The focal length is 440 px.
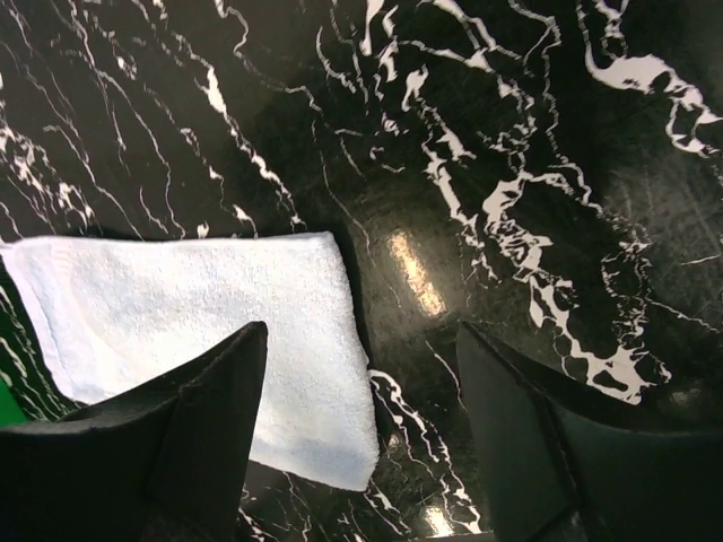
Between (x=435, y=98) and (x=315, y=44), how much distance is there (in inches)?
3.08

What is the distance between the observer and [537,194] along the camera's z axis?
23.1 cm

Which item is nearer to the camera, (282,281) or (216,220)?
(282,281)

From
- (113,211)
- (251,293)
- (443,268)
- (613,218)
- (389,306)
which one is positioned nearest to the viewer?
(613,218)

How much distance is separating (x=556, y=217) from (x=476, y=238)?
0.043m

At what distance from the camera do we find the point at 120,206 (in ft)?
1.172

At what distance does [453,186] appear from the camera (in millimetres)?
247

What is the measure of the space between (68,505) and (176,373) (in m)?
0.045

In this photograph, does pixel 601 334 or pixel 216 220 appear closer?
pixel 601 334

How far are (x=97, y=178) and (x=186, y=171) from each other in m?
0.098

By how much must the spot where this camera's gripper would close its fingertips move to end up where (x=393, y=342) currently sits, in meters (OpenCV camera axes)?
(0.020, 0.025, 0.145)

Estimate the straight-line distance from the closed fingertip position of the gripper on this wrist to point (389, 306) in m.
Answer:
0.139

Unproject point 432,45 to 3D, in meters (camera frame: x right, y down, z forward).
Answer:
(0.034, -0.120, 0.229)

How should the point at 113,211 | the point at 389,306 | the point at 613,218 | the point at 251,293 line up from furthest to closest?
the point at 113,211
the point at 251,293
the point at 389,306
the point at 613,218

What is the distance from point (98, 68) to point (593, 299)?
37.0cm

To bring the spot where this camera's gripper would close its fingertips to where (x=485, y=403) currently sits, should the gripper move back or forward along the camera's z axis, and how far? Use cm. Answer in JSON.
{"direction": "back", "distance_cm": 3.3}

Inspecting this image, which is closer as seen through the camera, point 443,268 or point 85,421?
point 85,421

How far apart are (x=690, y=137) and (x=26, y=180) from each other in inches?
19.54

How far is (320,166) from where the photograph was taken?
0.276 m

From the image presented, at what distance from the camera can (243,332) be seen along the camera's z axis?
13.3cm

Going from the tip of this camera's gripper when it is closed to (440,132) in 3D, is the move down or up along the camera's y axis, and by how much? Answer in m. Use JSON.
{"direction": "up", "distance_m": 0.097}

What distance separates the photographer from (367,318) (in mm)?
297

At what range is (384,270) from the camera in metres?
0.280

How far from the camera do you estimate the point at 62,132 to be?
35.8 centimetres

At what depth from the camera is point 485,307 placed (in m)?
0.262

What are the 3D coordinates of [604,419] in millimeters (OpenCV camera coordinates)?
(39, 23, 71)

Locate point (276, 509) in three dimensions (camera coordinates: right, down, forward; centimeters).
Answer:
(-8.2, 21.3, 40.0)
